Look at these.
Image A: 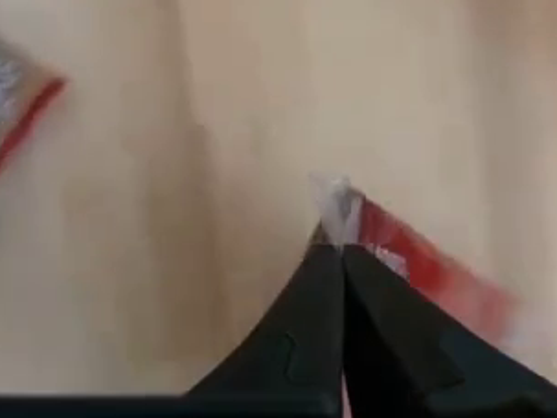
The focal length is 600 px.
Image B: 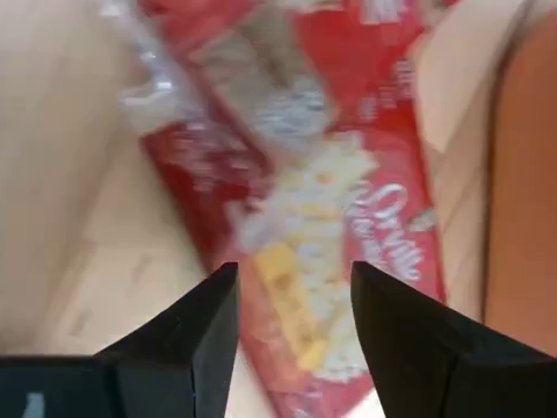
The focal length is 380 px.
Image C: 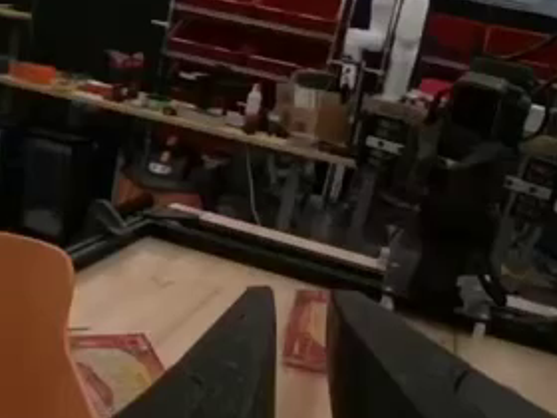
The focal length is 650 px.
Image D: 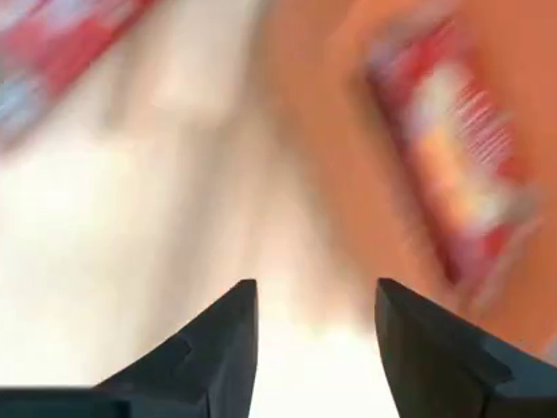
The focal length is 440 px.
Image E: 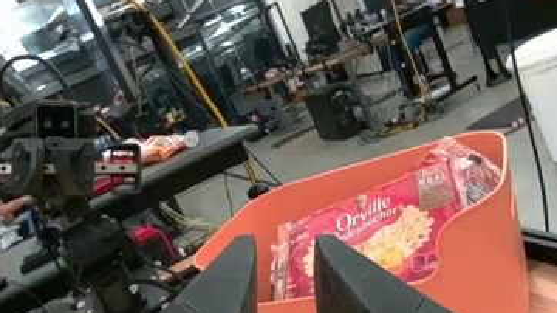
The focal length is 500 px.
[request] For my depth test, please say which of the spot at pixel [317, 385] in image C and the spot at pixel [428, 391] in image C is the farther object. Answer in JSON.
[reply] {"answer": "spot at pixel [317, 385] in image C"}
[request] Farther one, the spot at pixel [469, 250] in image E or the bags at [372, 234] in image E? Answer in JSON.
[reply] {"answer": "bags at [372, 234] in image E"}
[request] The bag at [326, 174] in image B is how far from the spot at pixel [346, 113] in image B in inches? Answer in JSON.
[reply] {"answer_in": 1}
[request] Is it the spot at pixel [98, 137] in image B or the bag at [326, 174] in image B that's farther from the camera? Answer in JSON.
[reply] {"answer": "bag at [326, 174] in image B"}
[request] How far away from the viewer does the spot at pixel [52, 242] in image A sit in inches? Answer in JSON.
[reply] {"answer_in": 7}
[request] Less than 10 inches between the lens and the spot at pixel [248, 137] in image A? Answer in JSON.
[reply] {"answer": true}
